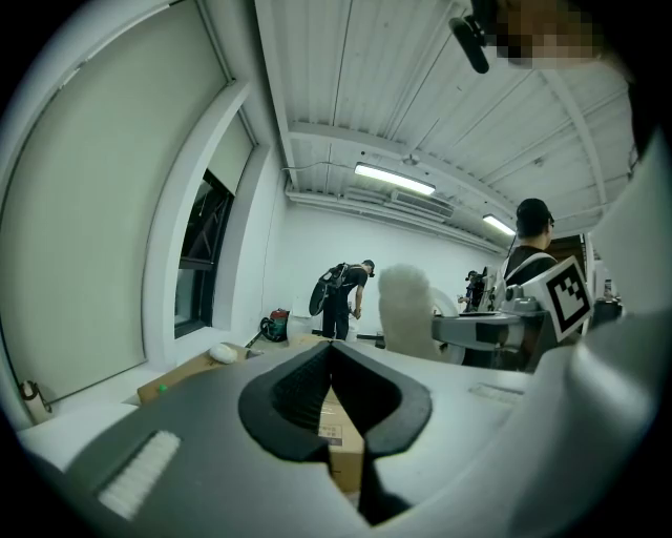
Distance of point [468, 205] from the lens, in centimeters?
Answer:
Approximately 234.0 cm.
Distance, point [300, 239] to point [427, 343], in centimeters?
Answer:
About 295.9 cm apart.
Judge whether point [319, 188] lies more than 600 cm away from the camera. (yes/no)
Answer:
No
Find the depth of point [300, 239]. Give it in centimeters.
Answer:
About 295.3 cm from the camera.
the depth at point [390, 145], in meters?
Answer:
Maybe 1.527 m.
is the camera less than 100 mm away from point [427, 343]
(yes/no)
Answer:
No
